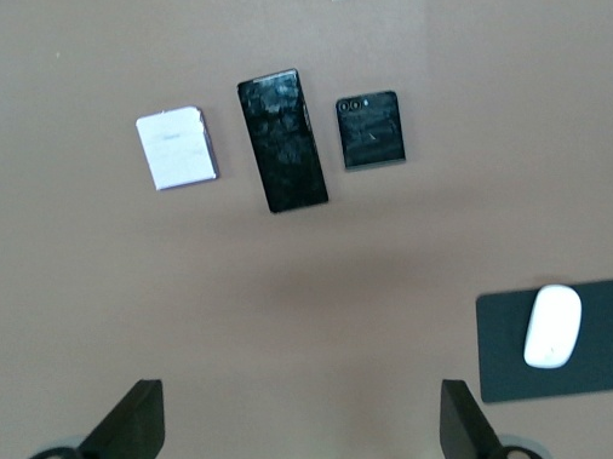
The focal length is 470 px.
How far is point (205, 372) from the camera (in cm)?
63.1
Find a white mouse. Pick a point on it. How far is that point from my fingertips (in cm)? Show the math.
Where the fingertips would meet: pixel (302, 391), depth ≈ 16.4 cm
White mouse: pixel (553, 326), depth ≈ 59.1 cm
Forward = object depth - fingertip depth = 59.1 - 16.4 = 42.7 cm
Right of the fingertips ≈ 29.0 cm
Down from the fingertips ≈ 8.1 cm
Straight-line distance = sqrt(forward^2 + right^2 + down^2) = sqrt(42.7^2 + 29.0^2 + 8.1^2) = 52.2 cm
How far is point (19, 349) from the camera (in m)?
0.62
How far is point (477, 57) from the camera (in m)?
0.52
